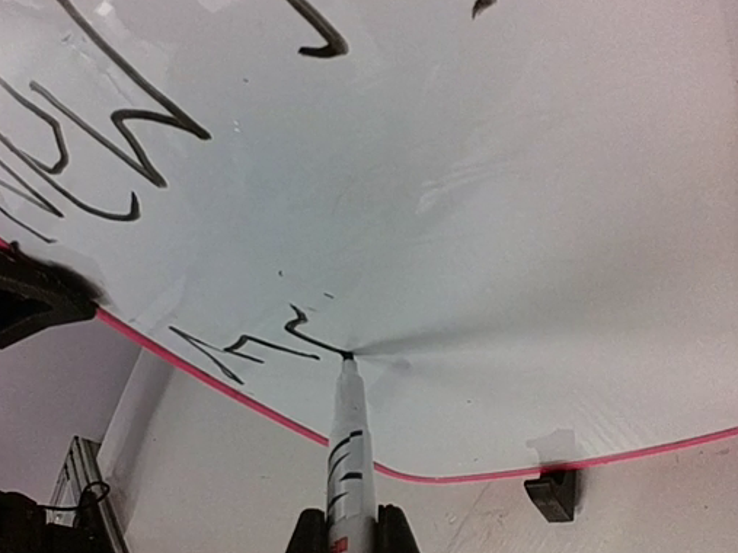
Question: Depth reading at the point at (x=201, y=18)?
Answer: I'd estimate 0.070 m.

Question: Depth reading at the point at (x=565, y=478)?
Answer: I'd estimate 0.202 m.

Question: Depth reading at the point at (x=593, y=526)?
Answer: I'd estimate 0.197 m.

